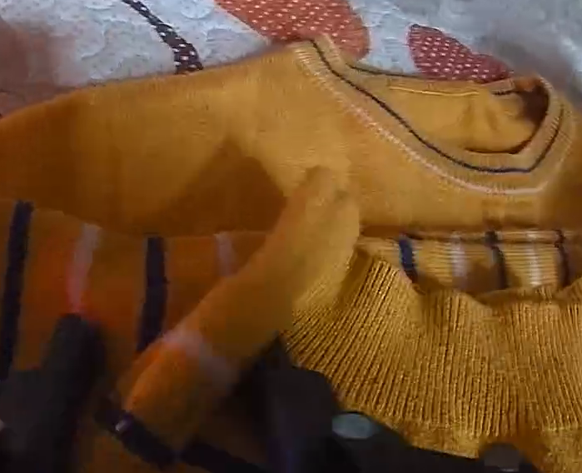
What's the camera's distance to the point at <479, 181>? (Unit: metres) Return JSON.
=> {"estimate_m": 0.21}
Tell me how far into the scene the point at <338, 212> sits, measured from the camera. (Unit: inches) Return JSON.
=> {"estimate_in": 5}
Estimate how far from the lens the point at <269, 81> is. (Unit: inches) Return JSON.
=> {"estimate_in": 7}
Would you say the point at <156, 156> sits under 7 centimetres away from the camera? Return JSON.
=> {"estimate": false}
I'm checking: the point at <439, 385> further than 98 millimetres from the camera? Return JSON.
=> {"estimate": true}
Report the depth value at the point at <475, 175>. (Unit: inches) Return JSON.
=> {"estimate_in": 8}
